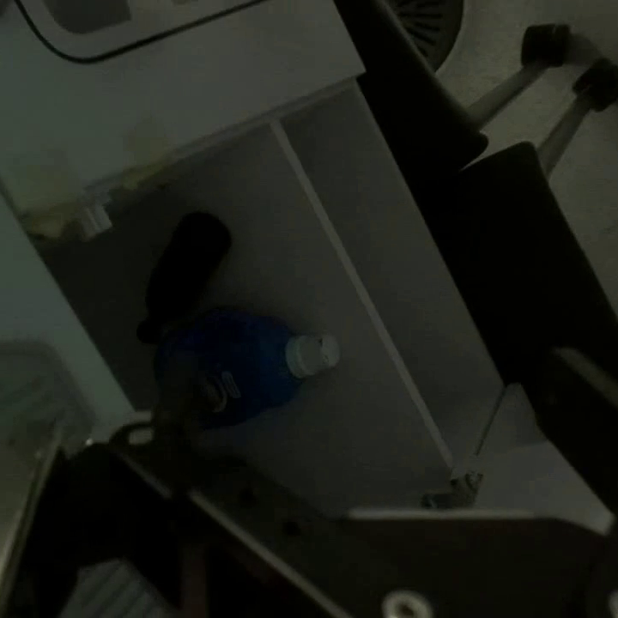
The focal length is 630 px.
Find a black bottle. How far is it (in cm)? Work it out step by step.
Pixel: (185, 268)
Edge pixels: (155, 265), (202, 293)
Apparent size = √((202 - 155)² + (293 - 265)²) = 55 px
Actual size ≈ 3.8 cm
Depth = focal length × actual size / apparent size = 630 × 3.8 / 55 = 43.5 cm
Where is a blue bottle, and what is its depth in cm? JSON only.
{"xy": [251, 364], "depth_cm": 38.7}
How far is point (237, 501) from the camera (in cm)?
9.0
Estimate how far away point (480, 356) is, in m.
0.454
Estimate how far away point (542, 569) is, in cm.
8.5
